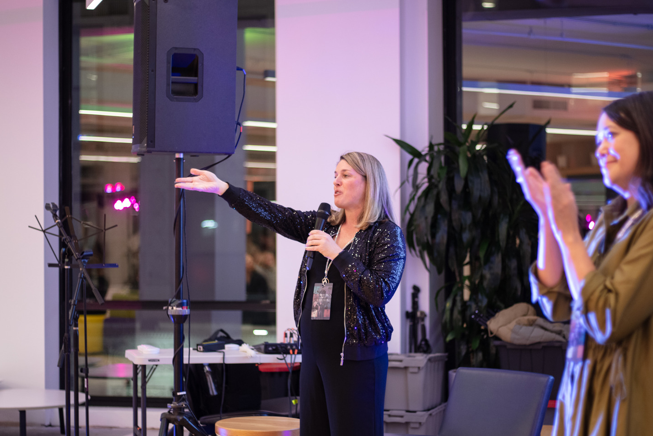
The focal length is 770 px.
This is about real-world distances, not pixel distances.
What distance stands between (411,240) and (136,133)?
7.67 feet

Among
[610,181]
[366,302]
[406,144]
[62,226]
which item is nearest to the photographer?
[610,181]

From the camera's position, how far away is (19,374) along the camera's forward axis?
5.85 m

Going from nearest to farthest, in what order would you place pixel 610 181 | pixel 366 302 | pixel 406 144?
pixel 610 181 → pixel 366 302 → pixel 406 144

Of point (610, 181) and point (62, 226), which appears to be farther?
point (62, 226)

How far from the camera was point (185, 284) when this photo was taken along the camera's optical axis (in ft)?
10.9

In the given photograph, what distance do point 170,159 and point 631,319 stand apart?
16.5ft

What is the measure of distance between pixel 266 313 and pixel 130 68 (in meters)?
2.25

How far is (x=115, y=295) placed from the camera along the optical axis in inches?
241

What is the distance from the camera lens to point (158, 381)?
5951 mm

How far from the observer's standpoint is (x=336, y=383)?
2.71 meters

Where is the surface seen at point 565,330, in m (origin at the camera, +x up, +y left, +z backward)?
(-0.70, -1.50, -4.76)

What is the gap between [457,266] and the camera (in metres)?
4.96

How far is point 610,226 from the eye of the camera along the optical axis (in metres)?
1.60

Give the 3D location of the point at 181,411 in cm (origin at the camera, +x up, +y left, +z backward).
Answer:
(-80, 60, -317)

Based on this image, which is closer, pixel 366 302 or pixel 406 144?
pixel 366 302

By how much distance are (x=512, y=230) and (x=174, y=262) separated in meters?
2.50

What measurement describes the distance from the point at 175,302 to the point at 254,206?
1.65 ft

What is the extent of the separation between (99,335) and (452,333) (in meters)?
2.89

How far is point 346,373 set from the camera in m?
2.71

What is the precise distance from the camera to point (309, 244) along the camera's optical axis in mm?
2648

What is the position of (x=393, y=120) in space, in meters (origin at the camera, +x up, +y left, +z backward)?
(0.66, -0.45, -5.20)

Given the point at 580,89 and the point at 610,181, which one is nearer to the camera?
the point at 610,181
